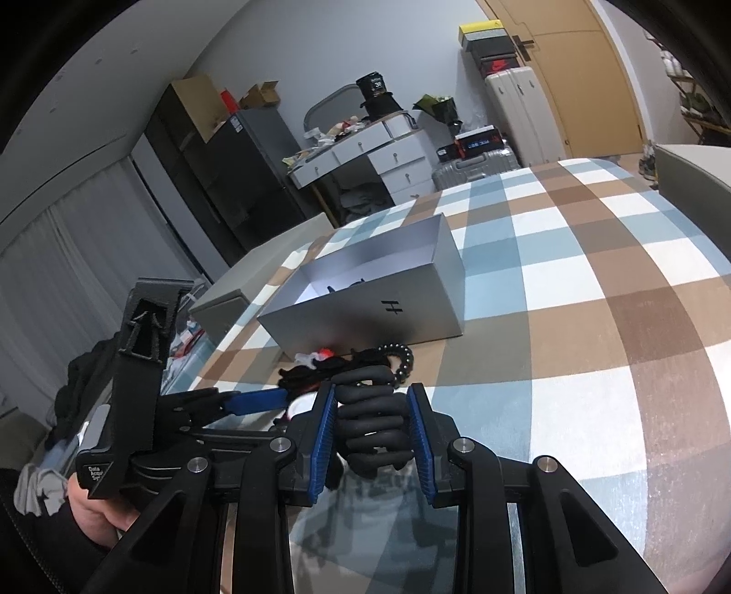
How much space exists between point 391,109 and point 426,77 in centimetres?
47.3

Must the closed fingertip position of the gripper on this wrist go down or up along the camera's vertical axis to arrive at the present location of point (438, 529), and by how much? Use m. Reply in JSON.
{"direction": "down", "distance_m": 0.065}

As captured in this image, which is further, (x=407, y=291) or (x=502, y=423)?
(x=407, y=291)

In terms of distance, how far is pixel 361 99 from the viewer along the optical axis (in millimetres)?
1601

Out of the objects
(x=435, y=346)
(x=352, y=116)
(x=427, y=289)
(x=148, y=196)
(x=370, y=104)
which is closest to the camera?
(x=427, y=289)

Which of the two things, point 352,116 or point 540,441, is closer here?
point 540,441

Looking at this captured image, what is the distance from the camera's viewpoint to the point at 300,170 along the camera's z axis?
5.804ft

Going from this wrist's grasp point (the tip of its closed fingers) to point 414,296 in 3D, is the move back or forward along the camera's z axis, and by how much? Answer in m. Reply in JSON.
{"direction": "forward", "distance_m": 0.060}

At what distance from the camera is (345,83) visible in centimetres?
158.1

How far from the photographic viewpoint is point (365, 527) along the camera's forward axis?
121mm

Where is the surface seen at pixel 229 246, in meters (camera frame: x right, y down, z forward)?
(-1.482, -0.729, 2.556)

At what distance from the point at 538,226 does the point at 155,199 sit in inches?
143.41

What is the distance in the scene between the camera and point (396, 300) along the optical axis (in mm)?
197

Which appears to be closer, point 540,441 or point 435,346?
point 540,441

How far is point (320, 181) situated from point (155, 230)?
2.301 m

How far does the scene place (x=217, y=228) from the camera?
95.59 inches

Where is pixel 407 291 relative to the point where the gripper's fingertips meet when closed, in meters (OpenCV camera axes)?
(0.022, -0.054, 0.059)

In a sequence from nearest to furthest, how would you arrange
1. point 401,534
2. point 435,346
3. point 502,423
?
1. point 401,534
2. point 502,423
3. point 435,346

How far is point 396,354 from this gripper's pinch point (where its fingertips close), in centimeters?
8.9

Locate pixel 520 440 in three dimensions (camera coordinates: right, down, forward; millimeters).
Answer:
(75, 63, 121)

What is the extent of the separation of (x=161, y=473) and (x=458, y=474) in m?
0.122

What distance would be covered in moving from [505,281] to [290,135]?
8.025 feet

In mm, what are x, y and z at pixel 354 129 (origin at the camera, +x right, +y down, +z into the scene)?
(-126, -1224, 1532)

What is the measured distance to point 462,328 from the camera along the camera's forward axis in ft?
0.664

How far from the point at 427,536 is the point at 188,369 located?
955 mm

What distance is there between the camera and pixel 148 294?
0.093 m

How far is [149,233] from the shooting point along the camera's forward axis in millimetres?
2492
